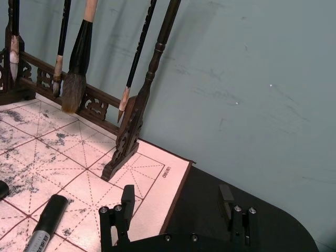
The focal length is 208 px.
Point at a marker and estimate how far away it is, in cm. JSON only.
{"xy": [47, 225], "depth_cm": 20.9}
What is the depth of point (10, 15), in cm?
30.5
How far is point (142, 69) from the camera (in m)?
0.399
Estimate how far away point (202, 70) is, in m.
0.368
